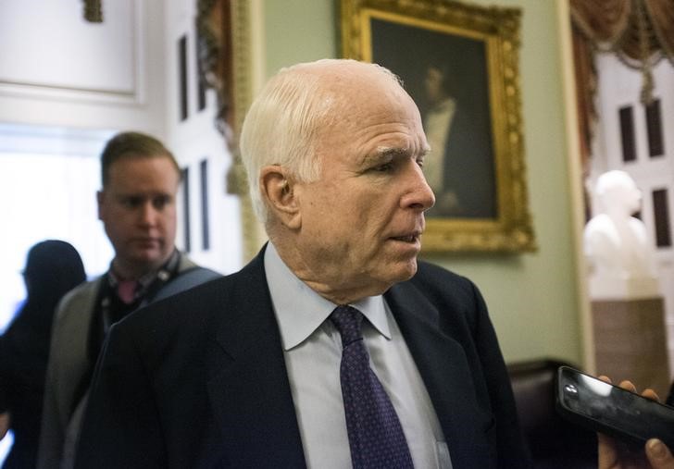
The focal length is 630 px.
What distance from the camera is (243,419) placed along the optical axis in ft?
3.38

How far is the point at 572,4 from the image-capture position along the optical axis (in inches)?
119

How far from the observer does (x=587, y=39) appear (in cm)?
313

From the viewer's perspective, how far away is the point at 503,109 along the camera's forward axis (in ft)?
8.83

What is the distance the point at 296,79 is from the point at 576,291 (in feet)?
7.26

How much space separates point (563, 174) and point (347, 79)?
6.86 feet

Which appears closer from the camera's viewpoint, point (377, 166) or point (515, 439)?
point (377, 166)

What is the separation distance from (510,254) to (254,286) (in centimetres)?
178

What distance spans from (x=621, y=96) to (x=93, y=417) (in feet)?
15.4

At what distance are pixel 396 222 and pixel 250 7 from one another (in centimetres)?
123

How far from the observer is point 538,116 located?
2842 millimetres

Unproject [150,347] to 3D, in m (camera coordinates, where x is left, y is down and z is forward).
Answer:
(0.32, 0.19, 1.09)

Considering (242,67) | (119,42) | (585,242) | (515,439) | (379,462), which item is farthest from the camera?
(585,242)

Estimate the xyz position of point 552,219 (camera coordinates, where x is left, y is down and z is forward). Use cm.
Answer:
(-97, -7, 285)

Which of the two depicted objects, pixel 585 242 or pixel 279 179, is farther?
pixel 585 242

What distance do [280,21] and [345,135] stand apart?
4.05 feet

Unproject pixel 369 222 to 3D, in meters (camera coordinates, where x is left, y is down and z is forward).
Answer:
(-0.06, -0.02, 1.08)

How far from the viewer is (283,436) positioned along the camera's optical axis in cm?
101

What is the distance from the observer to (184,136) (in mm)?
1656

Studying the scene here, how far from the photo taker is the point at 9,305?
52.4 inches

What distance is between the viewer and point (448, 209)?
8.25ft

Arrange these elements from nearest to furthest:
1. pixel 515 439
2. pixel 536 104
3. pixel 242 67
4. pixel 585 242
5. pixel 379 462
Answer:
pixel 379 462
pixel 515 439
pixel 242 67
pixel 536 104
pixel 585 242

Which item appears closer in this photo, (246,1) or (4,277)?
(4,277)
